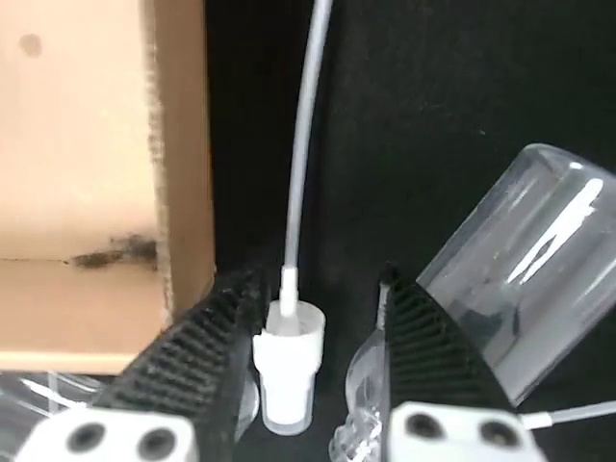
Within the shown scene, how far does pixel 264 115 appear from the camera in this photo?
0.134 m

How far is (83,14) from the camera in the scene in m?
0.127

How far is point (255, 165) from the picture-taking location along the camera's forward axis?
138 millimetres

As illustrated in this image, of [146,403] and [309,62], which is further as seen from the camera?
[309,62]

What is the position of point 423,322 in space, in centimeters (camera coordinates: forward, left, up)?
(10.7, -3.0, -2.4)

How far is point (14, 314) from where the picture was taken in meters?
0.116

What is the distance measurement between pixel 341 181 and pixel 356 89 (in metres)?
0.028

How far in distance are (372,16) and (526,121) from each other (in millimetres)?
55

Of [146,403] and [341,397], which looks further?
[341,397]

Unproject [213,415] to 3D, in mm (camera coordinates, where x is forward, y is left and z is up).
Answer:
(84, 17, -37)

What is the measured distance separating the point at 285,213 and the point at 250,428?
0.087 meters

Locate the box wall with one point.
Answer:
(178, 144)

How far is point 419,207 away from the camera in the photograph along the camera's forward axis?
13.9 centimetres

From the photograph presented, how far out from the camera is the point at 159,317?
0.115 m

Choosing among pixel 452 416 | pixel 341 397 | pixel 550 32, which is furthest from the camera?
pixel 341 397

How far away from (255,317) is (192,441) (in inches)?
1.88

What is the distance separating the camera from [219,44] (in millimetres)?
129

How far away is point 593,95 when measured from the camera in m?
0.127
